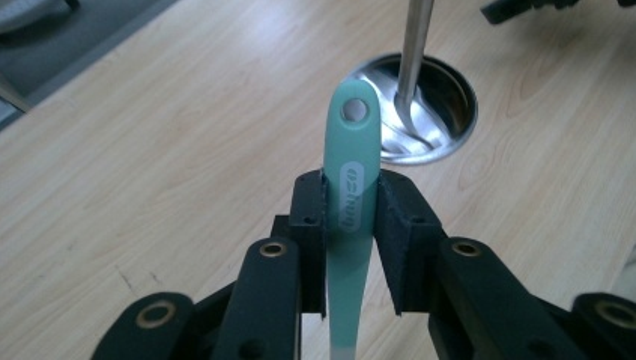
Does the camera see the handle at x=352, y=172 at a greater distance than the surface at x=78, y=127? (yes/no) No
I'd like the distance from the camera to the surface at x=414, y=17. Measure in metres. About 0.258 metres
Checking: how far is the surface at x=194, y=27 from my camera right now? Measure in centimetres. About 44.5 centimetres
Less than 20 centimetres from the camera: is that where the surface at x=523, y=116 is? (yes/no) No
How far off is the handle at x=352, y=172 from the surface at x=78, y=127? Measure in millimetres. About 420 millimetres
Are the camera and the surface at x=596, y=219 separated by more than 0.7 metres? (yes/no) No
